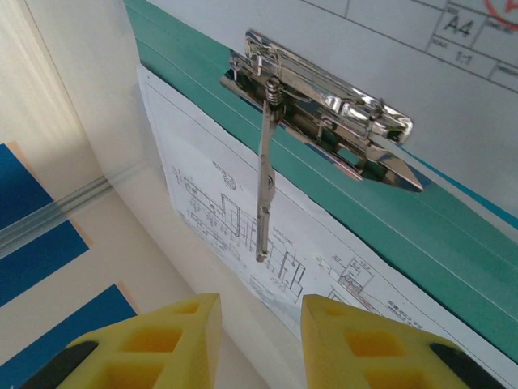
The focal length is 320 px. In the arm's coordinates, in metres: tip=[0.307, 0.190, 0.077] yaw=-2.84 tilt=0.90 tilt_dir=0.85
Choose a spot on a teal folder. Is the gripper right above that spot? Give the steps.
Teal folder: pixel (421, 235)
Spot straight below the gripper: (384, 195)
Offset right in the image ≈ 0.019 m
Offset up in the image ≈ -0.007 m
Image right, in the arm's axes = (cos(yaw), sin(yaw)) = (cos(-2.84), sin(-2.84)) = (-0.955, -0.297)
Image up, in the arm's axes = (-sin(yaw), cos(yaw)) = (0.297, -0.955)
Move = offset right * image right + offset up * image up = 0.019 * (-0.955, -0.297) + (-0.007) * (0.297, -0.955) = (-0.020, 0.001) m
Target = tip + move = (0.307, 0.190) + (-0.020, 0.001) = (0.287, 0.191) m
Distance to move = sqrt((-0.020)^2 + 0.001^2) = 0.02002 m
Lined up (within 0.02 m)? 0.02002 >= 0.02, so no
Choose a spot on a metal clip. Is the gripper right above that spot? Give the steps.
Metal clip: pixel (324, 100)
Spot straight below the gripper: (384, 195)
Offset right in the image ≈ -0.033 m
Offset up in the image ≈ 0.026 m
Image right, in the arm's axes = (cos(yaw), sin(yaw)) = (cos(-2.84), sin(-2.84)) = (-0.955, -0.297)
Image up, in the arm's axes = (-sin(yaw), cos(yaw)) = (0.297, -0.955)
Move = offset right * image right + offset up * image up = -0.033 * (-0.955, -0.297) + 0.026 * (0.297, -0.955) = (0.039, -0.015) m
Target = tip + move = (0.307, 0.190) + (0.039, -0.015) = (0.346, 0.175) m
Distance to move = sqrt(0.039^2 + (-0.015)^2) = 0.042 m
Lined up (within 0.02 m)? 0.042 >= 0.02, so no
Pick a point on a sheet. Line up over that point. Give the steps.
Sheet: pixel (211, 195)
Spot straight below the gripper: (384, 195)
Offset right in the image ≈ -0.126 m
Offset up in the image ≈ -0.114 m
Image right, in the arm's axes = (cos(yaw), sin(yaw)) = (cos(-2.84), sin(-2.84)) = (-0.955, -0.297)
Image up, in the arm's axes = (-sin(yaw), cos(yaw)) = (0.297, -0.955)
Move = offset right * image right + offset up * image up = -0.126 * (-0.955, -0.297) + (-0.114) * (0.297, -0.955) = (0.086, 0.146) m
Target = tip + move = (0.307, 0.190) + (0.086, 0.146) = (0.393, 0.336) m
Distance to move = sqrt(0.086^2 + 0.146^2) = 0.169 m
Lined up to begin with (within 0.02 m)? 0.169 >= 0.02, so no
